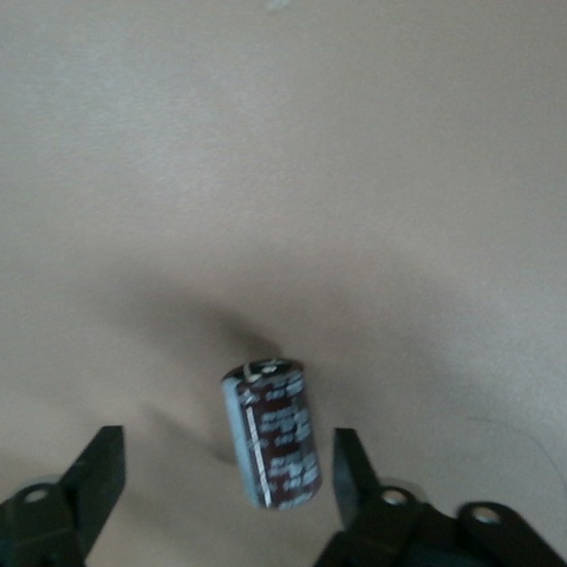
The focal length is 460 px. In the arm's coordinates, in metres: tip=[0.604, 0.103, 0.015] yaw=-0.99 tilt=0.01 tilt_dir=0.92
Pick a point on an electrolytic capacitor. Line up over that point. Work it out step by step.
Electrolytic capacitor: at (272, 434)
Where the gripper would land: (231, 436)
Error right in the image ≈ 0.016 m
Error up in the image ≈ 0.012 m
Image right, in the arm's axes = (cos(yaw), sin(yaw)) = (cos(-0.99), sin(-0.99)) = (0.549, -0.836)
Image up, in the arm's axes = (-sin(yaw), cos(yaw)) = (0.836, 0.549)
Move = error right × image right + error up × image up = 0.016 × (0.549, -0.836) + 0.012 × (0.836, 0.549) = (0.019, -0.007) m
New position = tip + move = (0.604, 0.103) + (0.019, -0.007) = (0.623, 0.096) m
Length of the move = √(0.019² + (-0.007)²) = 0.02025 m
Lined up already (within 0.02 m)? 0.02025 ≥ 0.02, so no
